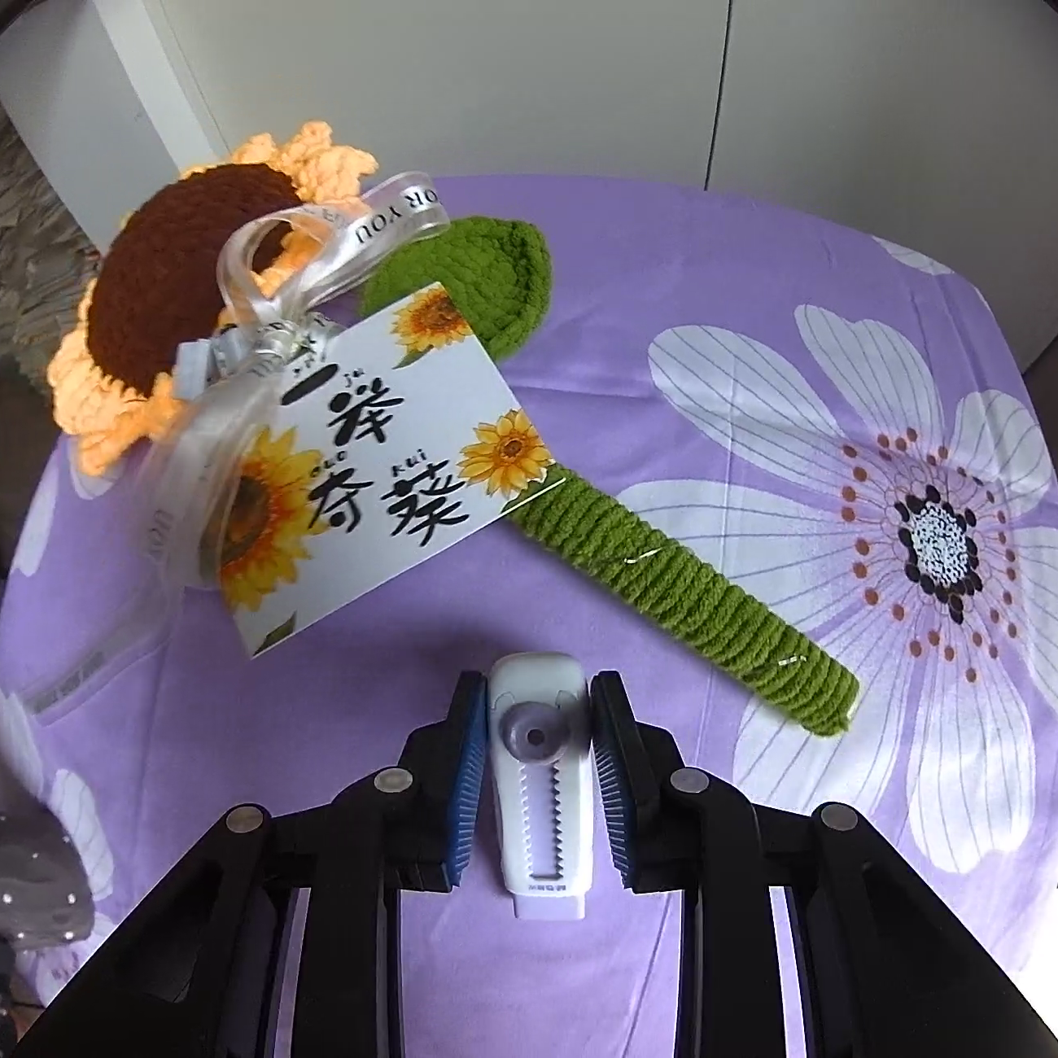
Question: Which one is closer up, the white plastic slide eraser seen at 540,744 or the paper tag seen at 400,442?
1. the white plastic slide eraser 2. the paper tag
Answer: 1.

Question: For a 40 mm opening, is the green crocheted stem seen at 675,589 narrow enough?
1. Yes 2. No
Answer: 1.

